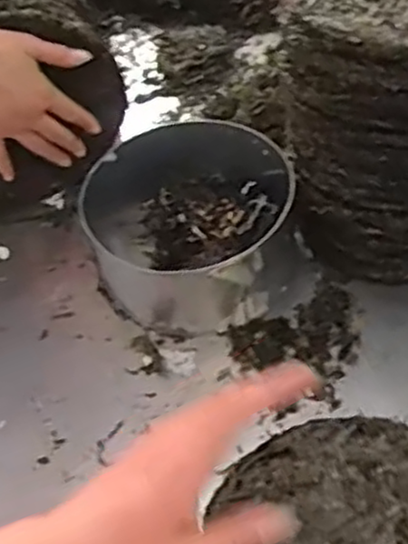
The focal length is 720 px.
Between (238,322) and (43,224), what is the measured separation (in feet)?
0.852

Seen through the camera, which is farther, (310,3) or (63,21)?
(63,21)

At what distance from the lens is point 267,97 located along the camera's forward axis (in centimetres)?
79.0

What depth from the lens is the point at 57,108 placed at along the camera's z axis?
0.710 metres

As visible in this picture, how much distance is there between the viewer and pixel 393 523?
0.473 m

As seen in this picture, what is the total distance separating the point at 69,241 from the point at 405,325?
347 mm

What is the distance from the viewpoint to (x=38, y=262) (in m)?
0.743

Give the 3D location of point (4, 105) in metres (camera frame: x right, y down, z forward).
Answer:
(-0.187, -0.157, 0.681)

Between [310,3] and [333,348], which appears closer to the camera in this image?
[310,3]

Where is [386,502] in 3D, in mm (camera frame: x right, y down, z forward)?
(119, 149, 481)

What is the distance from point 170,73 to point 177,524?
67.4 centimetres

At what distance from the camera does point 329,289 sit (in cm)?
65.3

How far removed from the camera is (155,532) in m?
0.351

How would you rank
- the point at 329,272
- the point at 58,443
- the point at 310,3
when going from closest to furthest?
1. the point at 310,3
2. the point at 58,443
3. the point at 329,272

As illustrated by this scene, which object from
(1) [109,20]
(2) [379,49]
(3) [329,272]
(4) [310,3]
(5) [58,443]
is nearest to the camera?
(2) [379,49]

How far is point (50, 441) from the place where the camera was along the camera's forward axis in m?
0.606

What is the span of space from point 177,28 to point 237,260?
523 mm

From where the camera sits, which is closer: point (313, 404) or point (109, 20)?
point (313, 404)

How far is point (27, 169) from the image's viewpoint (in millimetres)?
764

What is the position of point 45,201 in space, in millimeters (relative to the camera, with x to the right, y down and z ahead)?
(-171, -78, 794)

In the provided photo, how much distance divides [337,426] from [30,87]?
1.368ft

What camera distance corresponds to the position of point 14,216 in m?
0.785

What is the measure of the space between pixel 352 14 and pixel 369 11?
0.048 ft
